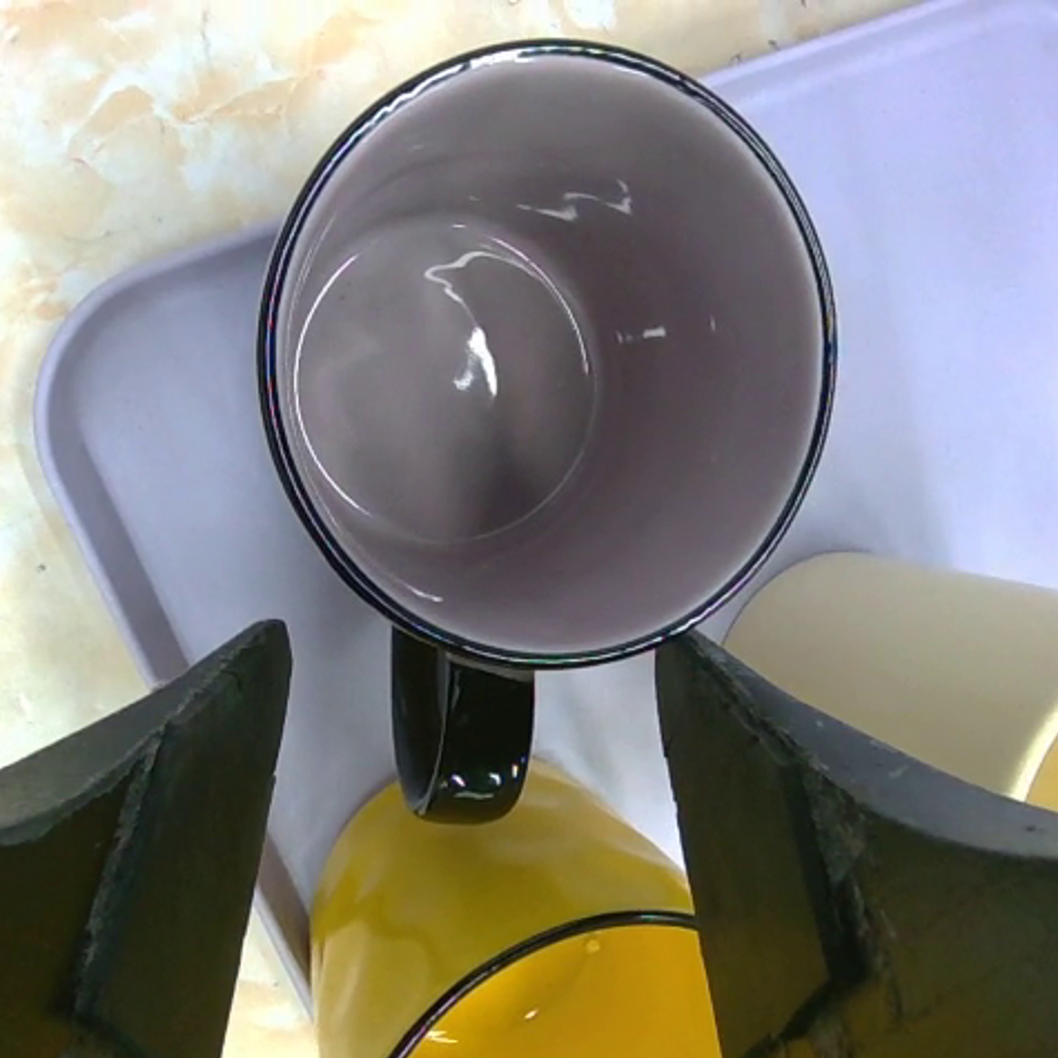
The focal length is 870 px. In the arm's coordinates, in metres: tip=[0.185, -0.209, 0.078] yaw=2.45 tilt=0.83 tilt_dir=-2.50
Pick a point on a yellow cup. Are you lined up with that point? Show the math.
Yellow cup: pixel (524, 941)
Where the gripper would land if it went straight down: (473, 648)
Error right in the picture ≈ 0.004 m
Error up in the picture ≈ -0.043 m
Picture right, in the arm's axes = (cos(yaw), sin(yaw)) = (cos(2.45), sin(2.45)) = (-0.770, 0.638)
Picture up, in the arm's axes = (-sin(yaw), cos(yaw)) = (-0.638, -0.770)
Move = error right × picture right + error up × picture up = 0.004 × (-0.770, 0.638) + (-0.043) × (-0.638, -0.770) = (0.024, 0.036) m
Target = tip + move = (0.185, -0.209) + (0.024, 0.036) = (0.209, -0.173) m
Length of the move = √(0.024² + 0.036²) = 0.043 m
Lined up (within 0.02 m)? 0.043 ≥ 0.02, so no
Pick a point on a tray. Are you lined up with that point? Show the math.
Tray: pixel (974, 154)
Where the gripper would land if it went straight down: (473, 648)
Error right in the picture ≈ 0.157 m
Error up in the picture ≈ 0.117 m
Picture right, in the arm's axes = (cos(yaw), sin(yaw)) = (cos(2.45), sin(2.45)) = (-0.770, 0.638)
Picture up, in the arm's axes = (-sin(yaw), cos(yaw)) = (-0.638, -0.770)
Move = error right × picture right + error up × picture up = 0.157 × (-0.770, 0.638) + 0.117 × (-0.638, -0.770) = (-0.196, 0.010) m
Target = tip + move = (0.185, -0.209) + (-0.196, 0.010) = (-0.011, -0.199) m
Length of the move = √((-0.196)² + 0.010²) = 0.196 m
Lined up (within 0.02 m)? 0.196 ≥ 0.02, so no
